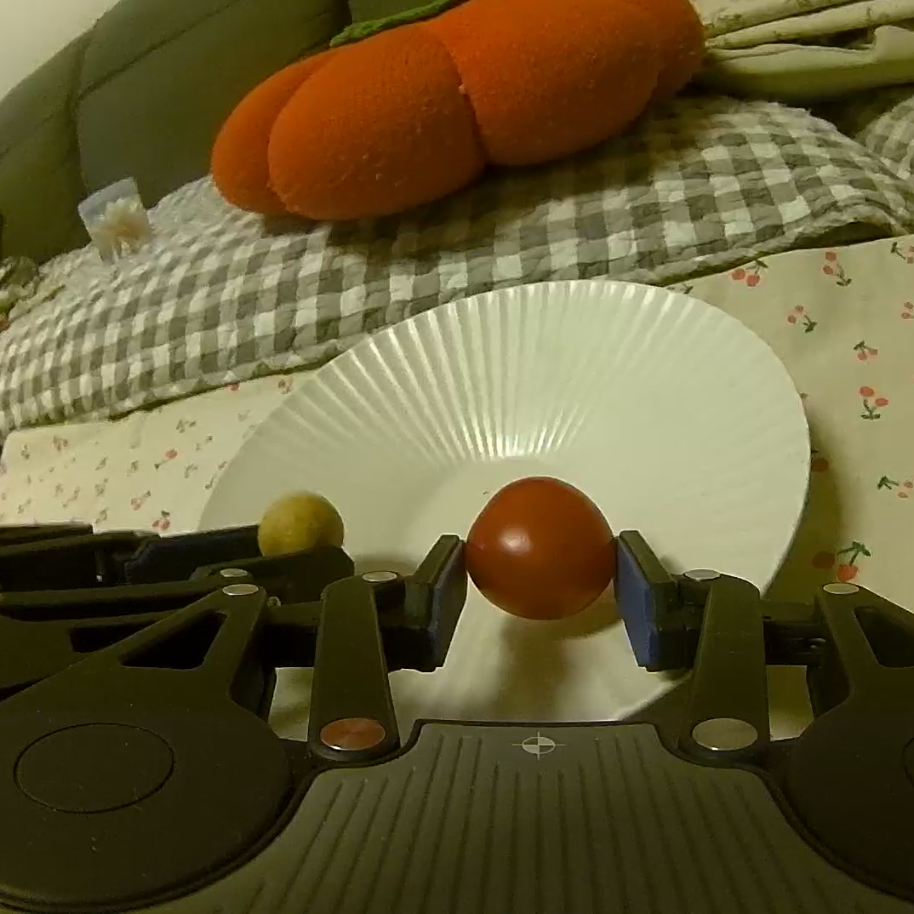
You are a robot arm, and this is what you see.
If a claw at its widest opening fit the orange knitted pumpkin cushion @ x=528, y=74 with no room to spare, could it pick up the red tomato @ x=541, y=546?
yes
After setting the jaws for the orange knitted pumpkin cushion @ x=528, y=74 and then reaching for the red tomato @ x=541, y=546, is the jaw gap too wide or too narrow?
too wide
